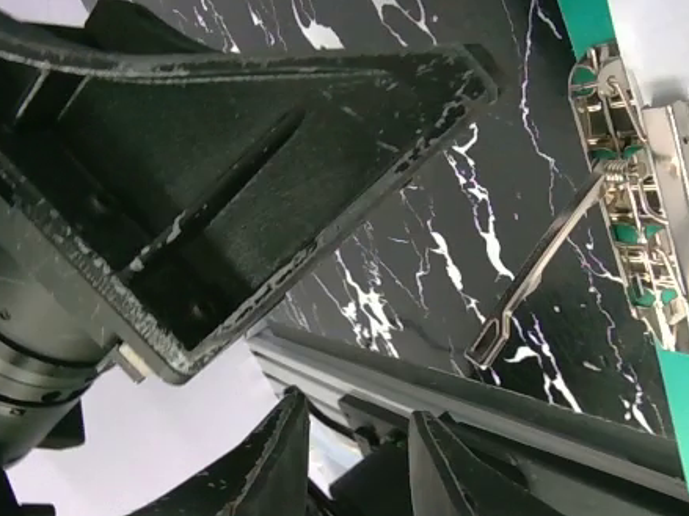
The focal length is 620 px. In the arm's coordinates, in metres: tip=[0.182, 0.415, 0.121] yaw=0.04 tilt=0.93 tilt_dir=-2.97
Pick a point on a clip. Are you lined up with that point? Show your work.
Clip: pixel (645, 214)
Where the gripper would land, going straight down: (621, 242)
Error right in the picture ~ 0.003 m
Error up in the picture ~ 0.014 m
Picture right, in the arm's axes = (cos(yaw), sin(yaw)) = (cos(0.04), sin(0.04)) = (0.999, 0.040)
Picture up, in the arm's axes = (-sin(yaw), cos(yaw)) = (-0.040, 0.999)
Move = error right * picture right + error up * picture up = 0.003 * (0.999, 0.040) + 0.014 * (-0.040, 0.999) = (0.002, 0.014) m
New position = tip + move = (0.182, 0.415) + (0.002, 0.014) = (0.184, 0.429) m
Distance to move = sqrt(0.002**2 + 0.014**2) = 0.014 m
Lined up (within 0.02 m)? 0.014 < 0.02, so yes
